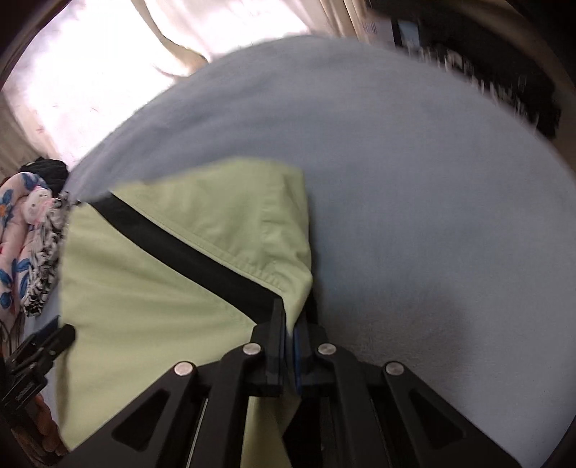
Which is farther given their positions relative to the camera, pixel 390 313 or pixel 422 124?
pixel 422 124

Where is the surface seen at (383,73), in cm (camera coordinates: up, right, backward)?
(23.2, 12.6, -20.3)

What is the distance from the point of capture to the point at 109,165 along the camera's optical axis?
358 millimetres

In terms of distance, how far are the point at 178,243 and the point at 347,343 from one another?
122mm

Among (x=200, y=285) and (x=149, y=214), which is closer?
(x=200, y=285)

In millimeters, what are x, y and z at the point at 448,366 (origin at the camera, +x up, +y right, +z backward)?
(-58, 79, -75)

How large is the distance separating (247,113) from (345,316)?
0.836 feet

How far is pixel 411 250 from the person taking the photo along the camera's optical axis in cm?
11.0

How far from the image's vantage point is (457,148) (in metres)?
0.126

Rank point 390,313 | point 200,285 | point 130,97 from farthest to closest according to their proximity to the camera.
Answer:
point 130,97, point 200,285, point 390,313

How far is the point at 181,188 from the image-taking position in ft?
0.519

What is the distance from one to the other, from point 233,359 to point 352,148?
16.4cm

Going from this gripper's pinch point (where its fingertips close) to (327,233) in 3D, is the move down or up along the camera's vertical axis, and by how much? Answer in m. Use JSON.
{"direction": "up", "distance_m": 0.046}

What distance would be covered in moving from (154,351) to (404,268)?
16.2 centimetres

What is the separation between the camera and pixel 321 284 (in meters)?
0.121

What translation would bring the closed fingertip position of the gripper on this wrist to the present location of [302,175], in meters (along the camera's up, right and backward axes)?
(0.086, 0.008, -0.017)

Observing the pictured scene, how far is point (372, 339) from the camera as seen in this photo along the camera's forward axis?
9.8cm

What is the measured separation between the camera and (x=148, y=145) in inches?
12.22

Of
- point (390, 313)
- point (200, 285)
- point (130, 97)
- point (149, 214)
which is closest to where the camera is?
point (390, 313)

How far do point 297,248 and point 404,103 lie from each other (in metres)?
0.190

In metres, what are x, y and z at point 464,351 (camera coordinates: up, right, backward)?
(-0.052, 0.088, -0.075)

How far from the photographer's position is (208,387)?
62 millimetres

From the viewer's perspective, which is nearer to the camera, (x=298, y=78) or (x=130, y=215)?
(x=130, y=215)

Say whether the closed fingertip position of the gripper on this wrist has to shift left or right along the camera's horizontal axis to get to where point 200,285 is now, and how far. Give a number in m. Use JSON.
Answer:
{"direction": "left", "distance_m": 0.056}

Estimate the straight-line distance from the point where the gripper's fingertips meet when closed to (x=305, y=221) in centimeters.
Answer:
5.3

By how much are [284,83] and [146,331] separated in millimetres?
335

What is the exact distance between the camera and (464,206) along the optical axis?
107mm
